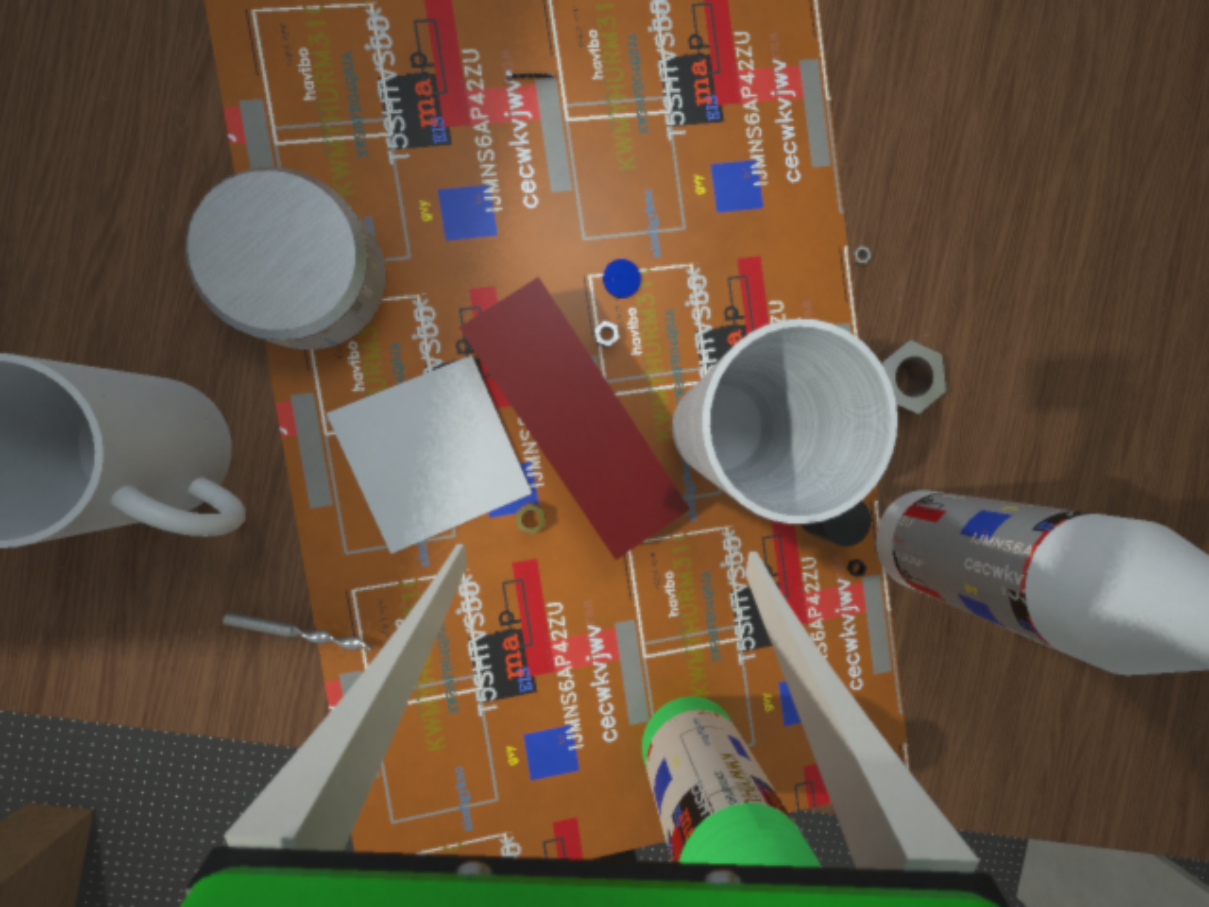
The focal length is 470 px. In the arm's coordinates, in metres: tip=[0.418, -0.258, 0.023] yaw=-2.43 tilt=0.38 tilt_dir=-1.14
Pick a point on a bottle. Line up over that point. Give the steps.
Bottle: at (716, 792)
Going straight down, the gripper lands at: (586, 511)
Offset right in the picture ~ 0.061 m
Offset up in the picture ~ -0.122 m
Picture right, in the arm's axes = (cos(yaw), sin(yaw)) = (cos(-2.43), sin(-2.43)) = (-0.757, -0.653)
Picture up, in the arm's axes = (-sin(yaw), cos(yaw)) = (0.653, -0.757)
Move = offset right * picture right + offset up * picture up = 0.061 * (-0.757, -0.653) + (-0.122) * (0.653, -0.757) = (-0.126, 0.053) m
Goal = tip + move = (0.418, -0.258) + (-0.126, 0.053) = (0.292, -0.205) m
Distance to move = sqrt((-0.126)**2 + 0.053**2) = 0.137 m
Already lined up (within 0.02 m)? 0.137 >= 0.02, so no
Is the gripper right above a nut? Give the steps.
Nut: at (529, 528)
Going straight down, the gripper lands at: (586, 511)
Offset right in the picture ~ -0.031 m
Offset up in the picture ~ -0.014 m
Picture right, in the arm's axes = (cos(yaw), sin(yaw)) = (cos(-2.43), sin(-2.43)) = (-0.757, -0.653)
Picture up, in the arm's axes = (-sin(yaw), cos(yaw)) = (0.653, -0.757)
Move = offset right * picture right + offset up * picture up = -0.031 * (-0.757, -0.653) + (-0.014) * (0.653, -0.757) = (0.014, 0.031) m
Goal = tip + move = (0.418, -0.258) + (0.014, 0.031) = (0.432, -0.227) m
Distance to move = sqrt(0.014**2 + 0.031**2) = 0.034 m
Lined up (within 0.02 m)? 0.034 >= 0.02, so no
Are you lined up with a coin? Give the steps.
Coin: at (622, 278)
Going straight down, the gripper lands at: (586, 511)
Offset right in the picture ~ 0.019 m
Offset up in the picture ~ 0.134 m
Picture right, in the arm's axes = (cos(yaw), sin(yaw)) = (cos(-2.43), sin(-2.43)) = (-0.757, -0.653)
Picture up, in the arm's axes = (-sin(yaw), cos(yaw)) = (0.653, -0.757)
Move = offset right * picture right + offset up * picture up = 0.019 * (-0.757, -0.653) + 0.134 * (0.653, -0.757) = (0.073, -0.114) m
Goal = tip + move = (0.418, -0.258) + (0.073, -0.114) = (0.491, -0.372) m
Distance to move = sqrt(0.073**2 + (-0.114)**2) = 0.135 m
Lined up (within 0.02 m)? 0.135 >= 0.02, so no
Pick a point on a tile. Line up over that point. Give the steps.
Tile: at (429, 454)
Going straight down, the gripper lands at: (586, 511)
Offset right in the picture ~ -0.090 m
Offset up in the picture ~ 0.027 m
Picture right, in the arm's axes = (cos(yaw), sin(yaw)) = (cos(-2.43), sin(-2.43)) = (-0.757, -0.653)
Picture up, in the arm's axes = (-sin(yaw), cos(yaw)) = (0.653, -0.757)
Move = offset right * picture right + offset up * picture up = -0.090 * (-0.757, -0.653) + 0.027 * (0.653, -0.757) = (0.086, 0.038) m
Goal = tip + move = (0.418, -0.258) + (0.086, 0.038) = (0.504, -0.220) m
Distance to move = sqrt(0.086**2 + 0.038**2) = 0.094 m
Already lined up (within 0.02 m)? 0.094 >= 0.02, so no
